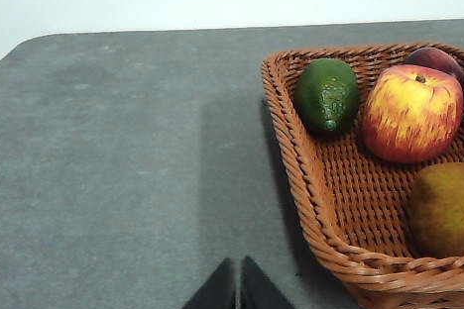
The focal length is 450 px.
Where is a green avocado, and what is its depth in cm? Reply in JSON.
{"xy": [326, 100], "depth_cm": 36.0}
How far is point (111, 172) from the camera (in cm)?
36.8
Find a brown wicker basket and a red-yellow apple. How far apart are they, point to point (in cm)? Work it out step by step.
Brown wicker basket: pixel (351, 194), depth ≈ 32.4 cm
Red-yellow apple: pixel (412, 110), depth ≈ 31.3 cm
Gap across the image ≈ 7.1 cm
Depth gap = 32.4 - 31.3 = 1.1 cm
Straight-line distance = √(gap across the image² + depth gap²) = √(7.1² + 1.1²) = 7.2 cm
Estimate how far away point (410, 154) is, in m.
0.329
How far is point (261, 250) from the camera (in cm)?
29.1
